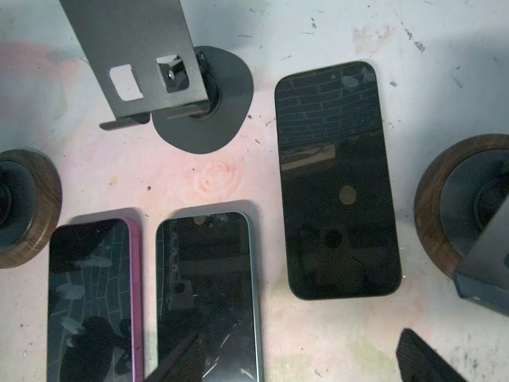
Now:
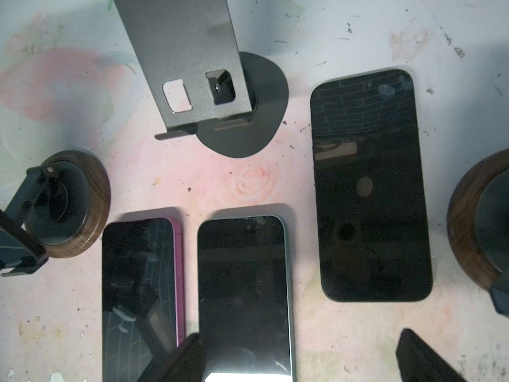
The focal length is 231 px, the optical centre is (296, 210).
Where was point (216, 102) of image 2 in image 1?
[169, 90]
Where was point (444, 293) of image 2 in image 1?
[414, 286]
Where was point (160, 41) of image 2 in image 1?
[102, 21]
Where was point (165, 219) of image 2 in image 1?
[121, 220]
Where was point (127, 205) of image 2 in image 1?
[80, 207]
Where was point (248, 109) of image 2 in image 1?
[204, 96]
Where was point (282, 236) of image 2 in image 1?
[247, 233]
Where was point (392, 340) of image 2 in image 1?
[363, 338]
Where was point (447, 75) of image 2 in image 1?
[409, 68]
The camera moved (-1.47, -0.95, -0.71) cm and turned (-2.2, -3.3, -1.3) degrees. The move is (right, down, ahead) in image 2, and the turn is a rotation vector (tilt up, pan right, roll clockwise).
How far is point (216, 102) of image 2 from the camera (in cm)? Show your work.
Same point in image 1: (169, 90)
Lens distortion: small, but non-square pixels can throw off triangulation
Estimated depth: about 13.9 cm
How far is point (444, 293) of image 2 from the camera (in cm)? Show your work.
Same point in image 1: (414, 286)
Lens distortion: small, but non-square pixels can throw off triangulation
Estimated depth: about 15.2 cm
